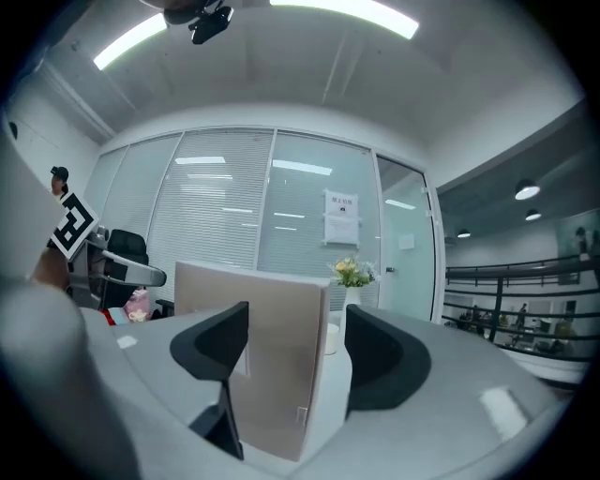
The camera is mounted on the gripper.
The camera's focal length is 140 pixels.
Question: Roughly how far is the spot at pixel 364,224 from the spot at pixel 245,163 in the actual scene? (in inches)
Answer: 47.1

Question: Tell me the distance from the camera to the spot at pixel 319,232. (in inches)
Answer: 44.6

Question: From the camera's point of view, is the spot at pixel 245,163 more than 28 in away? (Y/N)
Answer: Y

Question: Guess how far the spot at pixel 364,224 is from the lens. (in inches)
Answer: 46.8

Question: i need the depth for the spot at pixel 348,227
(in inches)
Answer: 45.5

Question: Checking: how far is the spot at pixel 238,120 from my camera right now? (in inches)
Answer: 48.1

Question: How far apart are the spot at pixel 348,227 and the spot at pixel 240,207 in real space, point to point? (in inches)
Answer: 35.6

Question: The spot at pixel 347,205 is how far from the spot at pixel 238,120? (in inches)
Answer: 57.8

